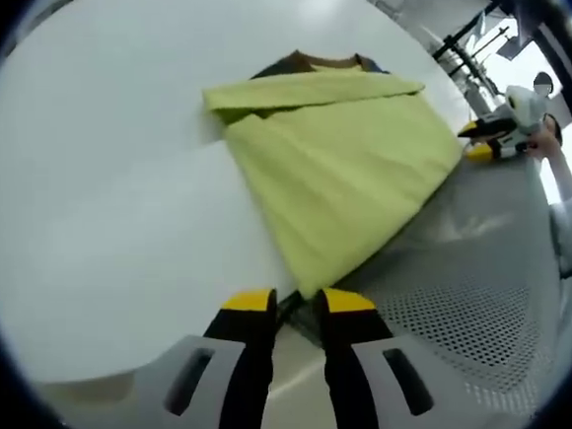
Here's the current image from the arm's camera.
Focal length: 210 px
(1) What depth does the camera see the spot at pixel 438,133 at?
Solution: 24.9 cm.
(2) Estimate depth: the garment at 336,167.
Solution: 15.9 cm.
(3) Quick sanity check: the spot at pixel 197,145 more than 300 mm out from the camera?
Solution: Nope.
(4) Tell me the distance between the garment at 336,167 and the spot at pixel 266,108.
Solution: 7.4 cm.
